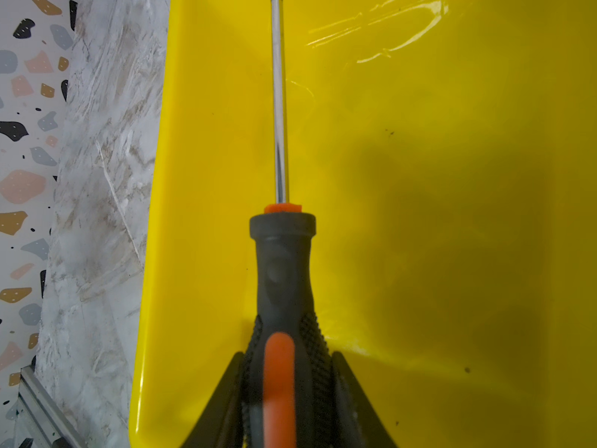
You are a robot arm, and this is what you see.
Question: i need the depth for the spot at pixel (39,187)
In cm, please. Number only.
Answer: 44.7

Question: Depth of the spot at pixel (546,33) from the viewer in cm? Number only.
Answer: 10.9

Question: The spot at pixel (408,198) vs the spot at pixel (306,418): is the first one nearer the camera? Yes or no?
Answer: No

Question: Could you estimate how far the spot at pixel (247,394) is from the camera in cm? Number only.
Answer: 7.5

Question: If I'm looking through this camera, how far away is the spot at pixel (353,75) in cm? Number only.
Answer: 15.0

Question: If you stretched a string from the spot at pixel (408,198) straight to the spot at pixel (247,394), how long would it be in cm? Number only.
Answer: 11.0

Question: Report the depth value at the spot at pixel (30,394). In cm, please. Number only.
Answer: 41.2

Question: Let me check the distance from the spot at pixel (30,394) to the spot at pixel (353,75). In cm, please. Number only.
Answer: 65.9

